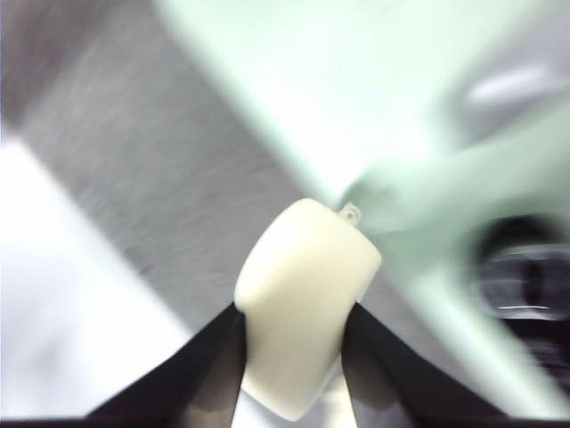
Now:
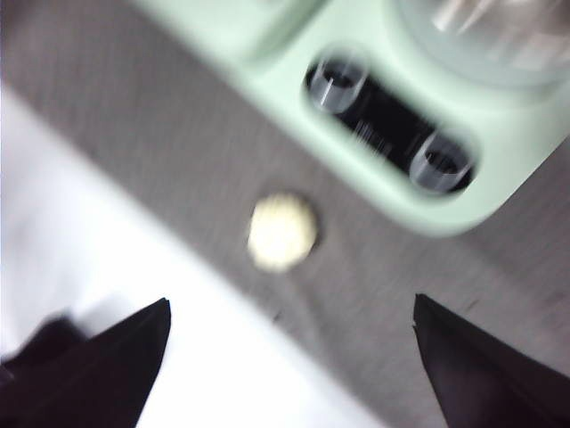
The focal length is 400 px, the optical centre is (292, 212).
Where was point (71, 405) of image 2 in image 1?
on the gripper
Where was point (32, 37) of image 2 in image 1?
[57, 121]
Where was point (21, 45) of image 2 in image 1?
[44, 129]
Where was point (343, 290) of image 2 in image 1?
out of view
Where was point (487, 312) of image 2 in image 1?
out of view
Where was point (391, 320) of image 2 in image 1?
out of view
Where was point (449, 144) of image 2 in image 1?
out of view
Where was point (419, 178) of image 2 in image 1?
out of view
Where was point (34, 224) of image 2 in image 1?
[57, 350]
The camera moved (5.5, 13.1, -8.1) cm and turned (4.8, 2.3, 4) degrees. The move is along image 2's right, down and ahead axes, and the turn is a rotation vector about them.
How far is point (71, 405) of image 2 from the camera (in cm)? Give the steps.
Same point in image 1: it moves with the camera, so can't triangulate
Depth by eye: about 7.6 cm
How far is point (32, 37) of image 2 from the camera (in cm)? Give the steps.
Same point in image 1: (57, 121)
Lens distortion: small
With the camera's turn undone = (57, 121) rotated by (-4.8, -2.3, -4) degrees = (34, 171)
Shift in y = 171 - 37 = 134 px
Pixels from centre = 171 - 212 = -41 px
Depth = (focal length * move down - pixels from centre * move ahead) / shift = (400 * 13.1 - (-41) * (-8.1)) / 134 = (5240 - 332.1) / 134 = 4907.9 / 134 = 36.6 cm
